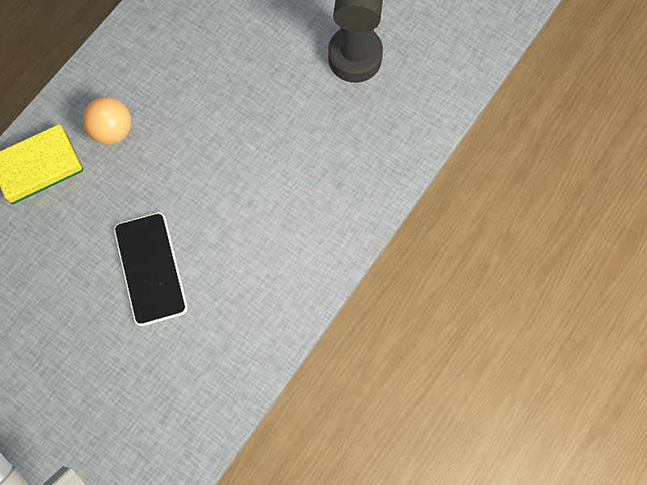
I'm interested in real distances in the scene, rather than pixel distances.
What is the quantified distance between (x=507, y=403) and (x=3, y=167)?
1.272 m

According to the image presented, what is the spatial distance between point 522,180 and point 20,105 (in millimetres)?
1350

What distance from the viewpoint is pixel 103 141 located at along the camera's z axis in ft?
3.578

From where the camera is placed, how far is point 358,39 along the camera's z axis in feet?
3.495

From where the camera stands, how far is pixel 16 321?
1.054m

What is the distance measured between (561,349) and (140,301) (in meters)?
1.193

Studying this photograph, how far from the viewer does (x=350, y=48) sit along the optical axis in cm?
109.3

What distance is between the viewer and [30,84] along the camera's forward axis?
2.095 meters

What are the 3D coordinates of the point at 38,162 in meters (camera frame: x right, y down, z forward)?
(-0.403, -0.112, 1.092)

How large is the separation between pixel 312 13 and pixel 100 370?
61.4 centimetres

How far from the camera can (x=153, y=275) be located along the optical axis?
1064 millimetres

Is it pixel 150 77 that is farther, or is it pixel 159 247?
pixel 150 77

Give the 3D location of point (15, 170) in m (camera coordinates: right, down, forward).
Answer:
(-0.433, -0.102, 1.089)

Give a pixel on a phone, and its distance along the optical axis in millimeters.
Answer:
[150, 269], 1066 millimeters

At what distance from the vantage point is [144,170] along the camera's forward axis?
1.116 m

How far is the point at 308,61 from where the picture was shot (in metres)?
1.165

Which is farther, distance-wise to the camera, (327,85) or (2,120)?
(2,120)

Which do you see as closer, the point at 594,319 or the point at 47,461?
the point at 47,461
